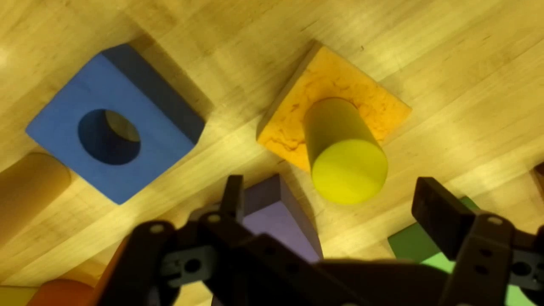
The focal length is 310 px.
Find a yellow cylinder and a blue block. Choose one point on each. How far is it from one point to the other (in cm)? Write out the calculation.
Yellow cylinder: pixel (349, 172), depth ≈ 15.0 cm
Blue block: pixel (159, 140), depth ≈ 19.1 cm
Gap across the image ≈ 10.8 cm
Depth gap = 19.1 - 15.0 = 4.1 cm
Total distance = √(gap across the image² + depth gap²) = √(10.8² + 4.1²) = 11.6 cm
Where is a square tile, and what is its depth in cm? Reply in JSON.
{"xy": [335, 77], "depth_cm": 18.9}
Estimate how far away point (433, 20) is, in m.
0.194
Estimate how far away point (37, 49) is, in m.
0.203
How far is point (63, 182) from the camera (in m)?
0.238
